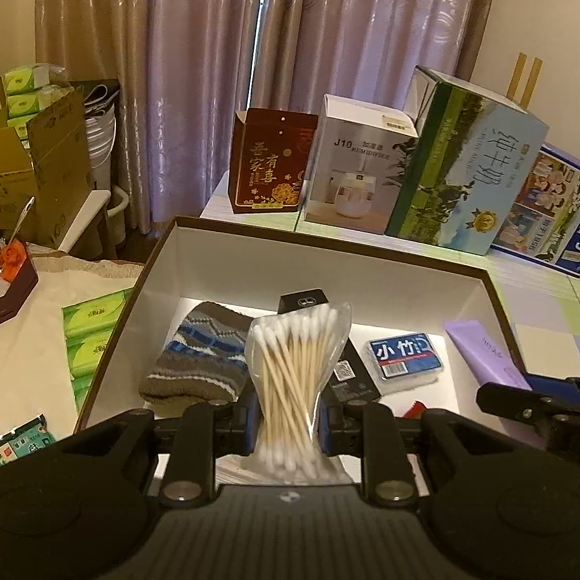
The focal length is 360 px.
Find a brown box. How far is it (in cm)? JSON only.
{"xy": [273, 142], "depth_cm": 47.8}
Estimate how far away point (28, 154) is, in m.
0.666
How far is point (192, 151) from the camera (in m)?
1.442
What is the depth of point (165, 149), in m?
1.401
